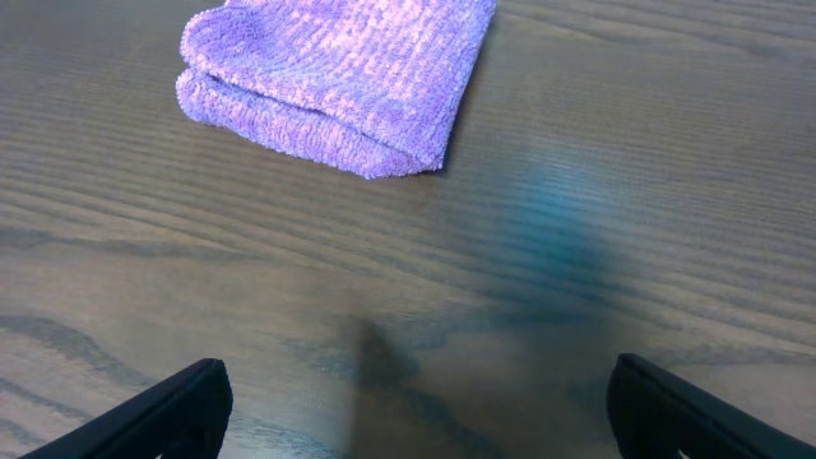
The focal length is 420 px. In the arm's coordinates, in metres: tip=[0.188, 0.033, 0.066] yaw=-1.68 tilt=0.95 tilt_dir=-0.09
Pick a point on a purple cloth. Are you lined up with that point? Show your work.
Purple cloth: at (329, 77)
Where the gripper would land, going straight down: (413, 409)
Offset right in the picture ≈ -0.044 m
Offset up in the picture ≈ 0.155 m
Picture right, in the arm's axes = (cos(yaw), sin(yaw)) = (cos(-1.68), sin(-1.68)) = (-0.109, -0.994)
Picture up, in the arm's axes = (-sin(yaw), cos(yaw)) = (0.994, -0.109)
Move = offset right × picture right + offset up × picture up = -0.044 × (-0.109, -0.994) + 0.155 × (0.994, -0.109) = (0.159, 0.027) m
New position = tip + move = (0.188, 0.033) + (0.159, 0.027) = (0.347, 0.060) m
Length of the move = √(0.159² + 0.027²) = 0.161 m
Lined up (within 0.02 m)? 0.161 ≥ 0.02, so no
